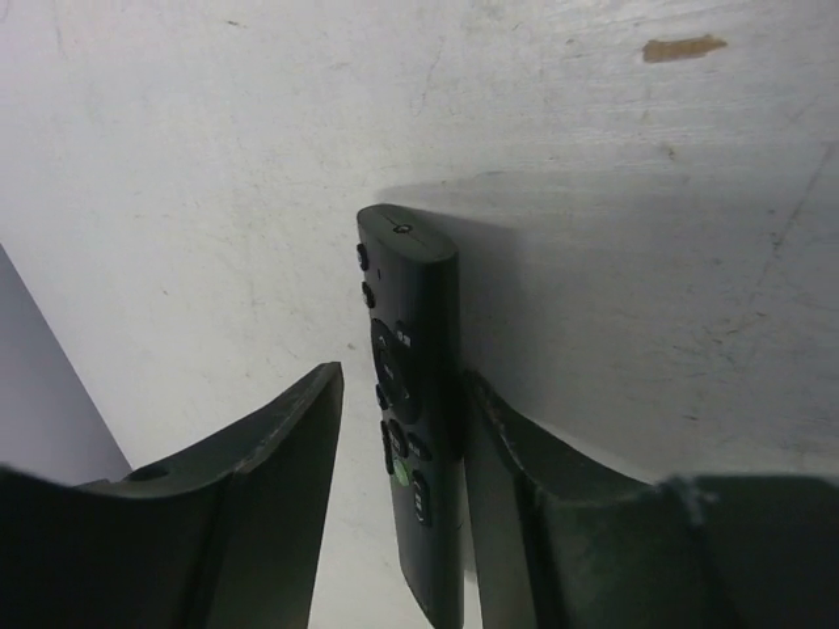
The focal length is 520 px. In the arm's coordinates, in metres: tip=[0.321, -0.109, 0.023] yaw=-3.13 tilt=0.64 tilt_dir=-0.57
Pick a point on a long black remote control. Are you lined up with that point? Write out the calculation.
Long black remote control: at (407, 258)
Going straight down, the gripper lands at: (399, 379)
Offset right in the picture ≈ 0.009 m
Offset up in the picture ≈ 0.044 m
Picture right, in the arm's axes = (cos(yaw), sin(yaw)) = (cos(-3.13), sin(-3.13)) = (-1.000, -0.012)
Picture up, in the arm's axes = (-sin(yaw), cos(yaw)) = (0.012, -1.000)
Move = offset right × picture right + offset up × picture up = 0.009 × (-1.000, -0.012) + 0.044 × (0.012, -1.000) = (-0.008, -0.044) m
Goal = tip + move = (0.321, -0.109) + (-0.008, -0.044) = (0.313, -0.153) m
Distance to move = √((-0.008)² + (-0.044)²) = 0.045 m
Lined up (within 0.02 m)? 0.045 ≥ 0.02, so no
